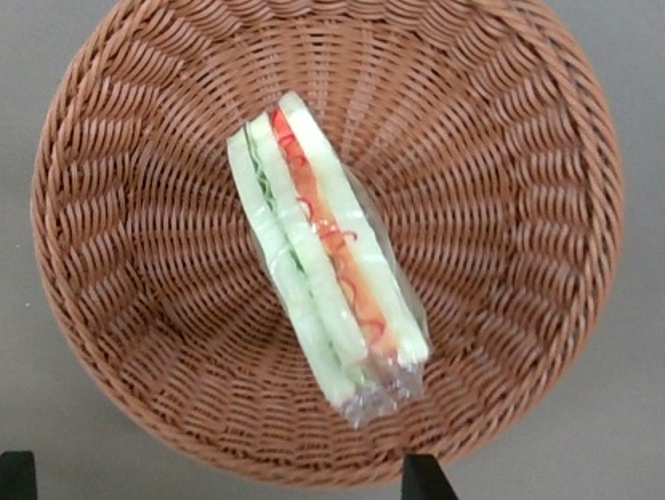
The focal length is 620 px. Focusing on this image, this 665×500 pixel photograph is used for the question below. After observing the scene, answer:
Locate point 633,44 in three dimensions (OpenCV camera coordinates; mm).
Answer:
(156, -107, 342)

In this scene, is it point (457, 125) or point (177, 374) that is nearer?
point (457, 125)

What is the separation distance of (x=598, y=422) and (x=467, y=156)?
0.20 m

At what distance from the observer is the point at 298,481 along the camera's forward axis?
13.92 inches

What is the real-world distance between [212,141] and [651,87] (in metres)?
0.24

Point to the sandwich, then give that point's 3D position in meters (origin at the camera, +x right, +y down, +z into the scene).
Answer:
(321, 255), at (-0.005, 0.003, 0.272)

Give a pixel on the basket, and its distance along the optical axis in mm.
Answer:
(154, 337), 360 mm

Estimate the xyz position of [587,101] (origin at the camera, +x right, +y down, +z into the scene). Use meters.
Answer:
(0.114, -0.066, 0.292)

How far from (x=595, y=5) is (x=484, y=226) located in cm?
12.5

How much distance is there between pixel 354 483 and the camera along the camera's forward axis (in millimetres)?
354

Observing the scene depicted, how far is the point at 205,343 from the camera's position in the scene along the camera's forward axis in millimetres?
373

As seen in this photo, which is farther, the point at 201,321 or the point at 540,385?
the point at 201,321

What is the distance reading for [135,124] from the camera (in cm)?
32.9

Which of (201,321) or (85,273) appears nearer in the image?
(85,273)

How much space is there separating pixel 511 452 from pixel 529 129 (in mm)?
212

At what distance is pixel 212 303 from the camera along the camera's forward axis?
0.36 meters

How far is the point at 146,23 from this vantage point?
28.3 cm

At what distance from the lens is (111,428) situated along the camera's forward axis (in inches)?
15.81

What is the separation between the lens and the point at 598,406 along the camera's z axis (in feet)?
1.33
